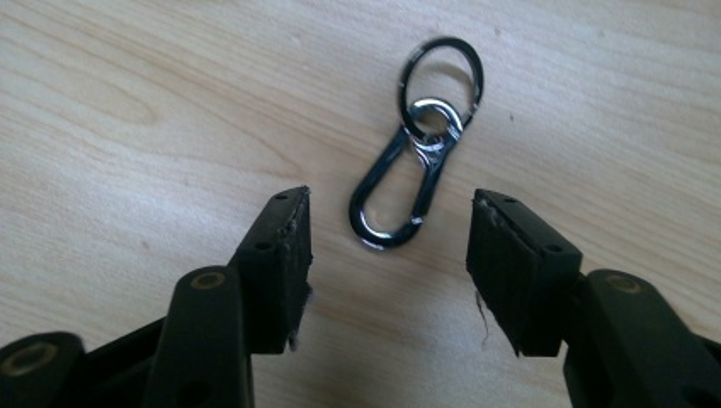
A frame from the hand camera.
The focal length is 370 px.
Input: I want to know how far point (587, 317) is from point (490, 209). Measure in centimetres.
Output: 3.2
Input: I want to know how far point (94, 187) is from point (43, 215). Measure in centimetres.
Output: 1.9
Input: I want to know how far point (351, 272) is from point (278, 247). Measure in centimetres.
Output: 5.3
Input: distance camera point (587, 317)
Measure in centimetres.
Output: 6.3
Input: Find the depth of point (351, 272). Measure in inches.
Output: 4.8
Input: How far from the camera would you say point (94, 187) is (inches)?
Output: 4.6
